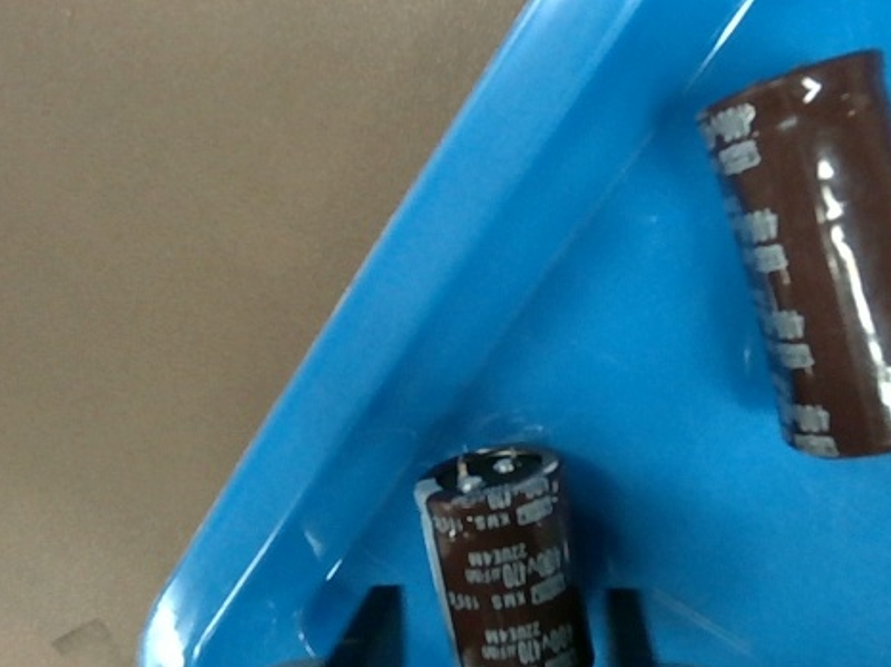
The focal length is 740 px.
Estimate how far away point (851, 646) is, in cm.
15.8
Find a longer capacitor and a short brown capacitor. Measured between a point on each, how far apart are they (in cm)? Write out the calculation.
Longer capacitor: pixel (825, 253), depth: about 11.0 cm
Short brown capacitor: pixel (505, 578), depth: about 13.3 cm
Gap across the image: about 7.3 cm
Depth gap = 13.3 - 11.0 = 2.3 cm
Straight-line distance = sqrt(gap across the image^2 + depth gap^2) = sqrt(7.3^2 + 2.3^2) = 7.7 cm
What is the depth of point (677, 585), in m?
0.162
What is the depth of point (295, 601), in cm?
17.1
